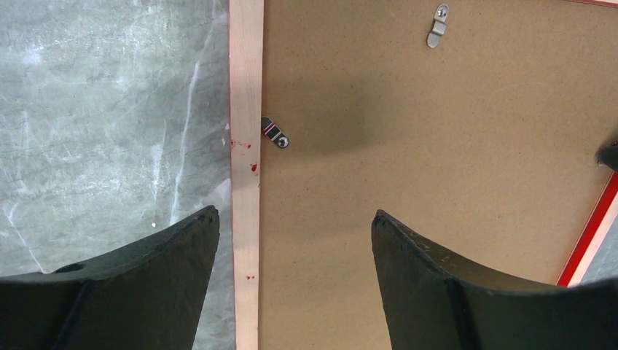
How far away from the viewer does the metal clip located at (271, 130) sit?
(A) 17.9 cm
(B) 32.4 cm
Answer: A
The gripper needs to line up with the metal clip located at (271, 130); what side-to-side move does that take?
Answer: Left: 1.5 cm
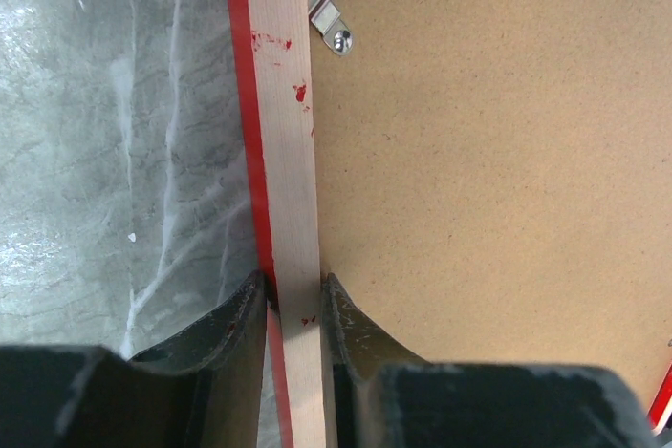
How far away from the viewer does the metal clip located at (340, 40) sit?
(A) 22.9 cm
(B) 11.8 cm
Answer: B
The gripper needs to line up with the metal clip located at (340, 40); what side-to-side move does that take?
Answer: Right: 1.4 cm
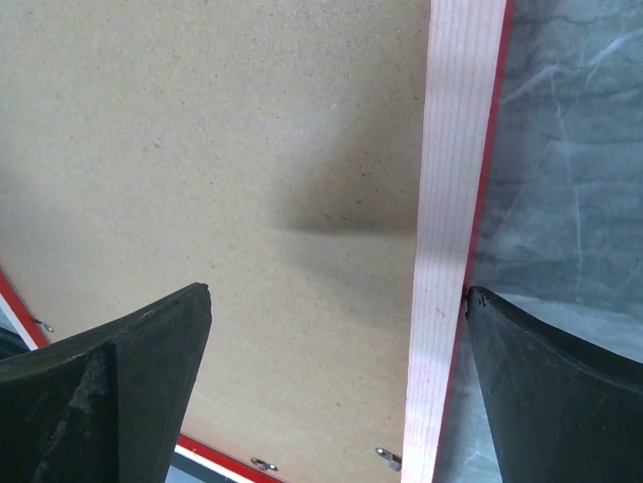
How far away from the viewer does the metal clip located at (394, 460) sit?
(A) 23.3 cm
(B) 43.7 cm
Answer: A
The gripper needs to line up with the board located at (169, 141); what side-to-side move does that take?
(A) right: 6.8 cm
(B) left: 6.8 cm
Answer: B
